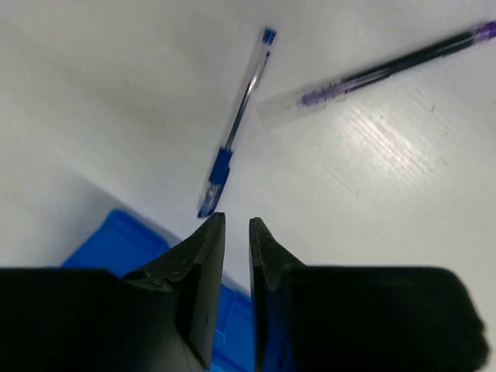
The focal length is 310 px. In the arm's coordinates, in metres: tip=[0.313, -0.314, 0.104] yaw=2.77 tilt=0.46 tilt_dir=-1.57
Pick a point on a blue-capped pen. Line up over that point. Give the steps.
Blue-capped pen: pixel (219, 173)
Spot straight below the gripper: (261, 159)
Offset right in the picture ≈ -0.032 m
Offset up in the picture ≈ -0.012 m
Picture right, in the arm's axes = (cos(yaw), sin(yaw)) = (cos(2.77), sin(2.77)) = (-0.932, 0.363)
Picture up, in the arm's axes = (-sin(yaw), cos(yaw)) = (-0.363, -0.932)
Move = offset right × picture right + offset up × picture up = -0.032 × (-0.932, 0.363) + (-0.012) × (-0.363, -0.932) = (0.034, 0.000) m
Target = tip + move = (0.313, -0.314) + (0.034, 0.000) = (0.347, -0.314) m
Distance to move = √(0.034² + 0.000²) = 0.034 m
Already lined up (within 0.02 m)? 0.034 ≥ 0.02, so no
